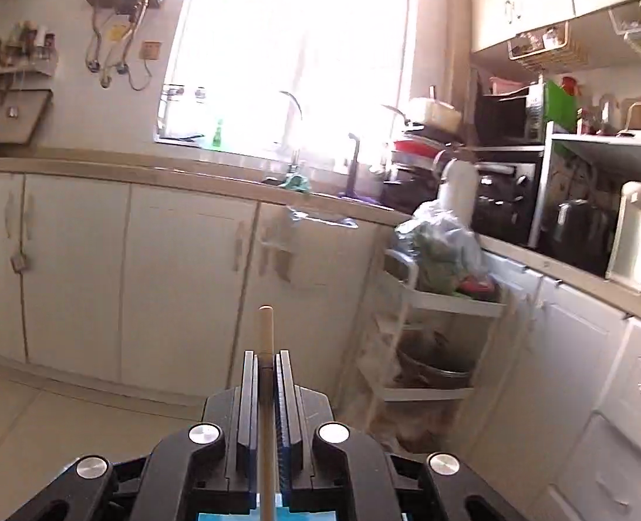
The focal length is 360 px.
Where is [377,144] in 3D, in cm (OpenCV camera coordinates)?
(27.6, -53.8, 161.7)

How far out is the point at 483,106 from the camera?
133.0 cm

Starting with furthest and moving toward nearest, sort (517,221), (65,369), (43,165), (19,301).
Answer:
(517,221)
(65,369)
(19,301)
(43,165)

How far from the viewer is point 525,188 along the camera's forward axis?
3.731 feet

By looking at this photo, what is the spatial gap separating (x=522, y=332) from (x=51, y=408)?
146.3 centimetres

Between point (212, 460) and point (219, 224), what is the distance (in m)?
0.959

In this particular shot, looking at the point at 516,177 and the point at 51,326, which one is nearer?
the point at 51,326

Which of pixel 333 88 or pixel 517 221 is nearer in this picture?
pixel 517 221

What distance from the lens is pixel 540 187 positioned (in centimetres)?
108.6

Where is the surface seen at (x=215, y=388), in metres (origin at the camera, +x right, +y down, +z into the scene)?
(-0.337, 0.422, 1.097)

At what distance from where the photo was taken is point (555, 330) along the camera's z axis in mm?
781

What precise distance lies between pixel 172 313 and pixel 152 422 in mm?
381

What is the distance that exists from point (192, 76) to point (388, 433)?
1587 mm

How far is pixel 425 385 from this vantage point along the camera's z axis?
3.161ft

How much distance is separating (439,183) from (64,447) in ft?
4.958

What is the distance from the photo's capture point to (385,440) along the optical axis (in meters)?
1.011

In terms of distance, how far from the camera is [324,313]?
1102mm

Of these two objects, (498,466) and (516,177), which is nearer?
(498,466)

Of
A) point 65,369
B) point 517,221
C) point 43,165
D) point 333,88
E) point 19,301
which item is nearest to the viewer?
point 43,165

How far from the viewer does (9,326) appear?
2.870ft

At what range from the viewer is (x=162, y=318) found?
3.276 feet

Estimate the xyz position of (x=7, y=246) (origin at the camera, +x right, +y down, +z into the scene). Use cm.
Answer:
(-96.5, -5.2, 81.3)

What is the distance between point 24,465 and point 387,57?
84.87 inches
